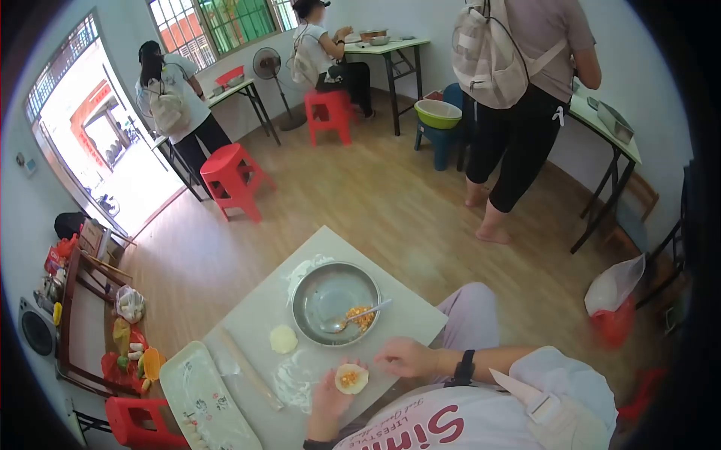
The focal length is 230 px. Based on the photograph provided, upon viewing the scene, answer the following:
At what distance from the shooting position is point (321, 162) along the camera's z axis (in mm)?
1675

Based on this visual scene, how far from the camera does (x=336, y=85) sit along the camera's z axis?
4.790 ft

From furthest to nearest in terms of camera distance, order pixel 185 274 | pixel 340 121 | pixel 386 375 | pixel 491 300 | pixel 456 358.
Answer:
1. pixel 340 121
2. pixel 185 274
3. pixel 491 300
4. pixel 386 375
5. pixel 456 358

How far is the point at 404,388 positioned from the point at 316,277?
2.143 ft

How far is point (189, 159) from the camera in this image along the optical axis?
49.87 inches

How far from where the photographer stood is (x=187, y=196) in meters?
1.84

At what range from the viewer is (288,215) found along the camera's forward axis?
139.6 cm

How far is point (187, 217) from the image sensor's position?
161.1 centimetres

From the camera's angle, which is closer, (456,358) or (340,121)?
(456,358)

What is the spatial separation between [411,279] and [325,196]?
731mm

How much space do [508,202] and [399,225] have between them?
583 millimetres

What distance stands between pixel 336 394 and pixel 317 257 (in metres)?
0.36

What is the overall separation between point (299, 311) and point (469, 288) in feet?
1.45

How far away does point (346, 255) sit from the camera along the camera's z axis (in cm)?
62.2

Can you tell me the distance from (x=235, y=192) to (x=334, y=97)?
0.96 metres

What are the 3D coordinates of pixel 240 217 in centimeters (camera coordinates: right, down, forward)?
(-73.3, -0.3, 145.2)

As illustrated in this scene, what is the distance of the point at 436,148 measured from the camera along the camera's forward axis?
1328 mm

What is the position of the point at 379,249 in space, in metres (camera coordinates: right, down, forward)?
(0.158, 0.158, 1.155)

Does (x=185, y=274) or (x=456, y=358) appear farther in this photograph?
(x=185, y=274)

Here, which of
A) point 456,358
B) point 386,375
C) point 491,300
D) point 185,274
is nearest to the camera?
point 456,358

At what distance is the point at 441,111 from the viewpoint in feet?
4.30

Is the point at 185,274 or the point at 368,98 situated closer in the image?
the point at 185,274

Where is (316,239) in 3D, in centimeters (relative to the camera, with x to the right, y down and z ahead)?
(-9.2, 6.3, 66.0)
